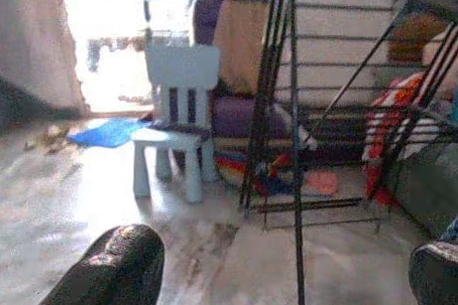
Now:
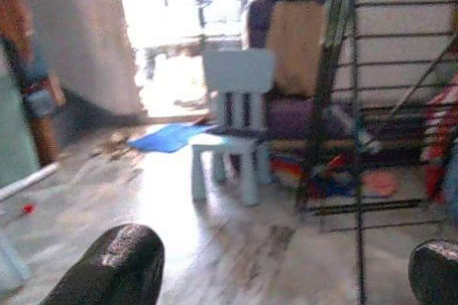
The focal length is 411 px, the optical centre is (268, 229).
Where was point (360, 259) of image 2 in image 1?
[301, 255]
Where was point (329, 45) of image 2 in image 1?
[271, 44]
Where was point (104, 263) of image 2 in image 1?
on the gripper
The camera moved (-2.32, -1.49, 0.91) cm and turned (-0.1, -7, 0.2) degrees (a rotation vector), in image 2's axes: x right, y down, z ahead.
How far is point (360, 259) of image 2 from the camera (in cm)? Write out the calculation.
Match in image 1: (301, 255)
Lens distortion: small
Corrected for the turn = (301, 255) rotated by (0.1, 7, -0.2) degrees = (352, 255)
Shift in x = 352 - 360 = -8 px, too small to triangulate
Depth ~ 100.6 cm
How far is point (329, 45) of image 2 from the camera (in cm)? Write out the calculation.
Match in image 1: (271, 44)
Lens distortion: small
Corrected for the turn = (271, 44) rotated by (0.1, 7, -0.2) degrees = (321, 41)
Shift in x = 321 - 329 = -8 px, too small to triangulate
Depth ~ 109.6 cm
